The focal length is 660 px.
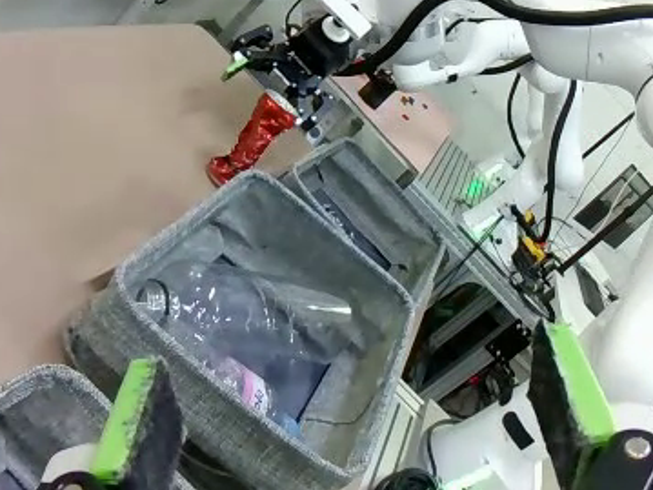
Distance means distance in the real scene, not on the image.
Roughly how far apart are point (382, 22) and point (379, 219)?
292 millimetres

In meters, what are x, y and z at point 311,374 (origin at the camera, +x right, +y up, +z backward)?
(-0.014, -0.129, -0.651)

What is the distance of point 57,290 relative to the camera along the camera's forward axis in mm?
488

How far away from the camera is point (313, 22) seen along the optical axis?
0.804 m

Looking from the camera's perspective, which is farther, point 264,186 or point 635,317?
point 635,317

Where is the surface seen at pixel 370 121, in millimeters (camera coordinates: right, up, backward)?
(125, 351, -1855)

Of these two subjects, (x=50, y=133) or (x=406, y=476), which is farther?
(x=406, y=476)

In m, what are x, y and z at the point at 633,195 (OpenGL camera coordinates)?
(1.260, 0.182, -2.501)

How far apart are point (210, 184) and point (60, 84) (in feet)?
0.681

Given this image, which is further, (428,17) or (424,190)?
(424,190)

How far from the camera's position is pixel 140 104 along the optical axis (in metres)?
0.760

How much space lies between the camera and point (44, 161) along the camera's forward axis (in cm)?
56.9

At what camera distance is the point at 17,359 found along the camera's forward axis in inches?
16.46

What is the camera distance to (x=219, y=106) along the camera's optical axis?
0.915m

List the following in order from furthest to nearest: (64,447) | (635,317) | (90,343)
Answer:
(635,317), (90,343), (64,447)

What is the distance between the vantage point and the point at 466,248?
1935 millimetres

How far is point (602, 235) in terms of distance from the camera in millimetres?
2372

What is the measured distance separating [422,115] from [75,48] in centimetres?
173.7

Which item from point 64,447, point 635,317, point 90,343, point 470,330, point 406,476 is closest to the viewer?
point 64,447

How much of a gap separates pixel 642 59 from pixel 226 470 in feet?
2.011

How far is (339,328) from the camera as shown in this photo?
693 millimetres

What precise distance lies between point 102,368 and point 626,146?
9.780 feet

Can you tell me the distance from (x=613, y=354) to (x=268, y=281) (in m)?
0.432
